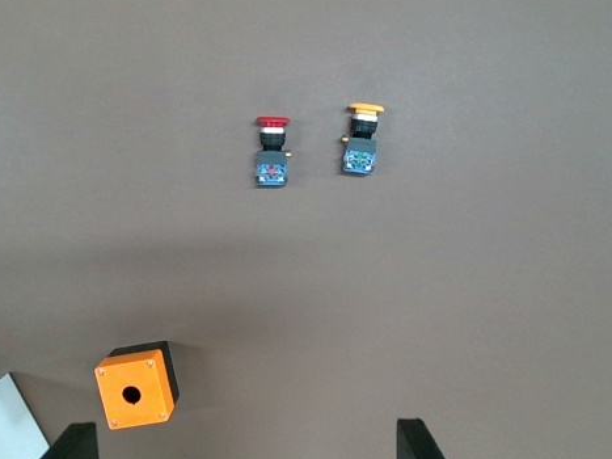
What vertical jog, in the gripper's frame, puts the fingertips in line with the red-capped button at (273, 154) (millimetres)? up 113
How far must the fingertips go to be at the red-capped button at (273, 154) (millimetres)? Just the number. 437
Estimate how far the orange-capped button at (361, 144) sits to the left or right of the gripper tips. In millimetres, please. right 104
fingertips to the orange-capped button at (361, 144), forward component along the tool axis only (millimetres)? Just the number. 416
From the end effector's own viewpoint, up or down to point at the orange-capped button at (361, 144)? up
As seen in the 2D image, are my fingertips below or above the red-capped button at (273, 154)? below
